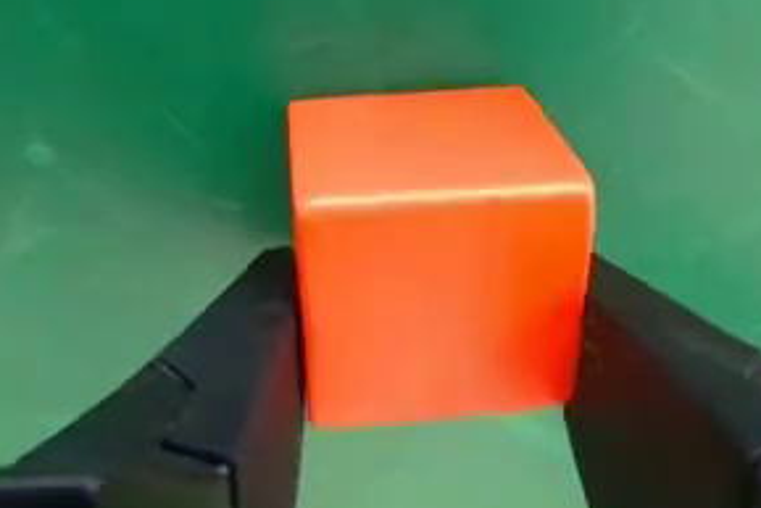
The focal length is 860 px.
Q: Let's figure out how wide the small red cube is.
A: About 3 cm
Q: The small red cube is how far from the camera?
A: About 9 cm
